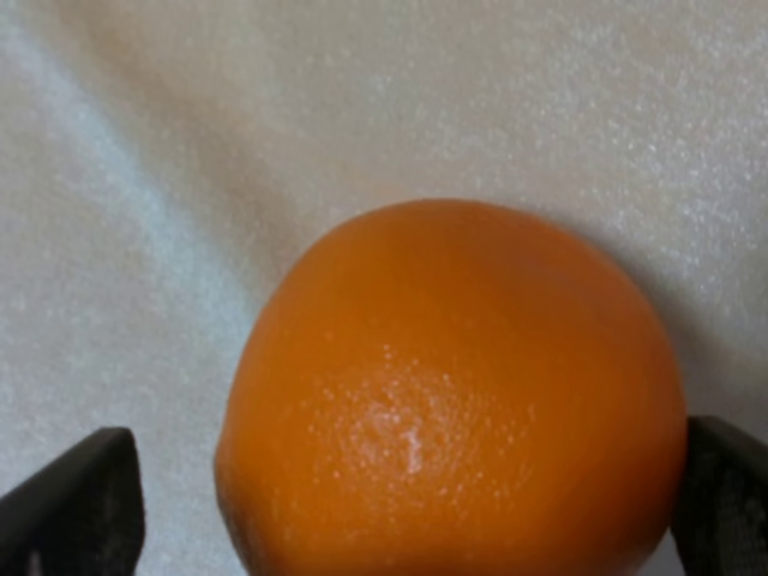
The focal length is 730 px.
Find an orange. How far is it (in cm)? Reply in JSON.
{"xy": [457, 396], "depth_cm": 9.6}
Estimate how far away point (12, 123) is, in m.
0.153
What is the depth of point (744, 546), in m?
0.101
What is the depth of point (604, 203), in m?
0.151
